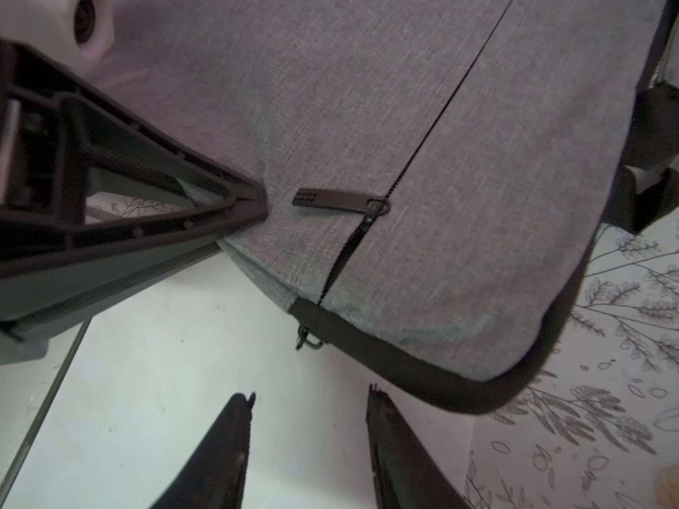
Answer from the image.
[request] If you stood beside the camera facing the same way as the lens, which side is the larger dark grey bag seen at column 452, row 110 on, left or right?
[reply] Right.
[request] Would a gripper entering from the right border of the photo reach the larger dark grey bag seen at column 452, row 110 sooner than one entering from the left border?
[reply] Yes.
